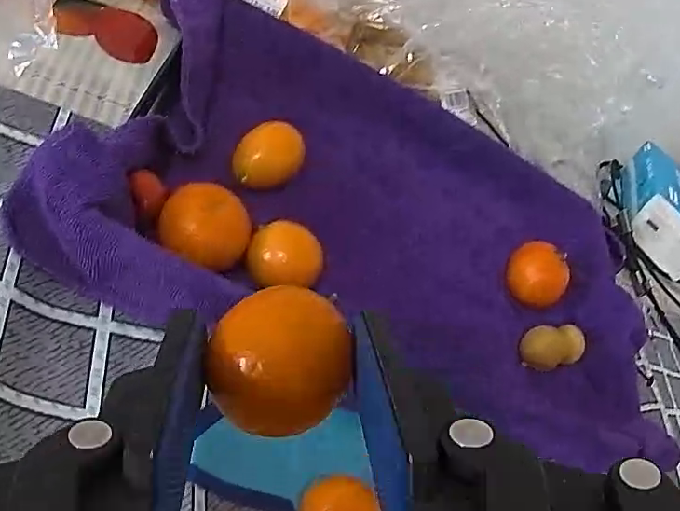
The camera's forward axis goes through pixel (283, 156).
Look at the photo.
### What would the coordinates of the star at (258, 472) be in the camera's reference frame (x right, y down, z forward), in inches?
(-0.3, 4.5, 8.0)

